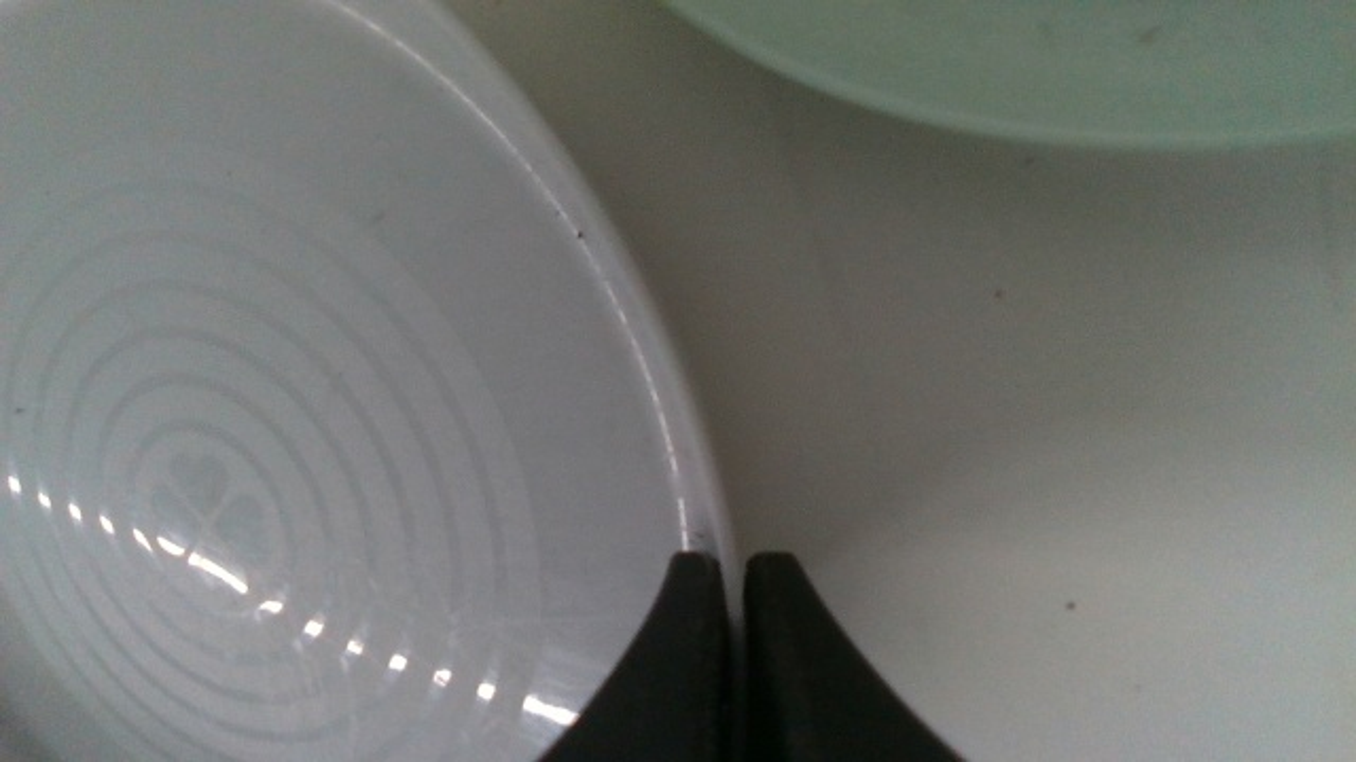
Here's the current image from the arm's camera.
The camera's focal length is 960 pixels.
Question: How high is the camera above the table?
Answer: 12.1 cm

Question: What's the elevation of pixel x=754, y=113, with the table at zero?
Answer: 0.0 cm

